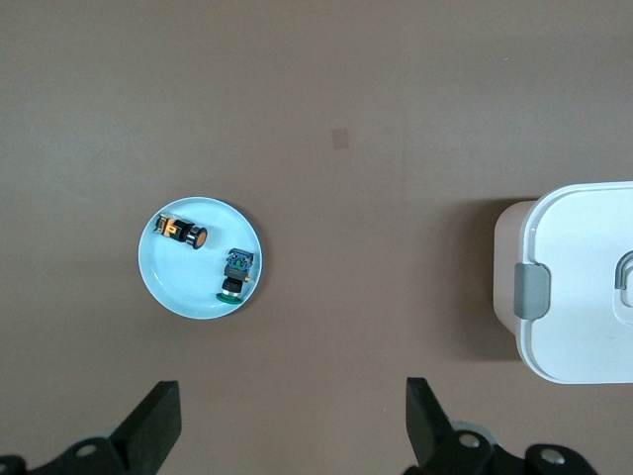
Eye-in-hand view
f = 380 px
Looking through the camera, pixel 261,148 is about 56.5cm away.
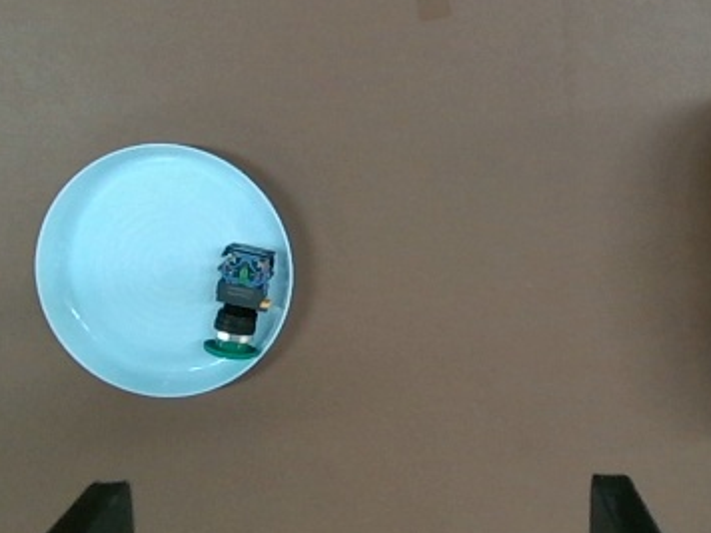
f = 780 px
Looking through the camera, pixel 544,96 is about 54.0cm away.
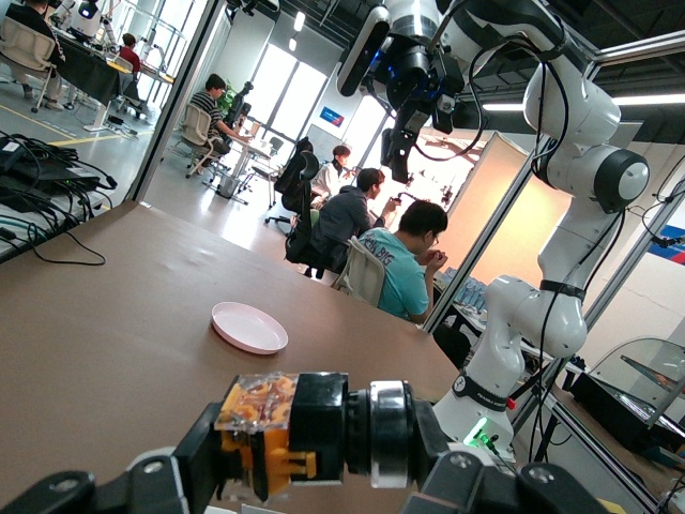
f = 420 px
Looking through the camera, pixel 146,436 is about 56.4cm away.
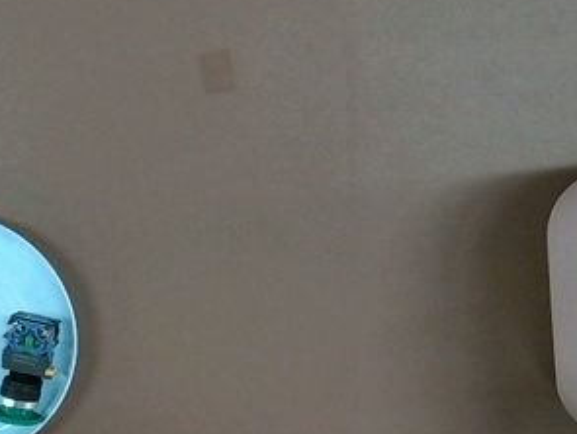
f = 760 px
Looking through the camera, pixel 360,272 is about 57.0cm away.
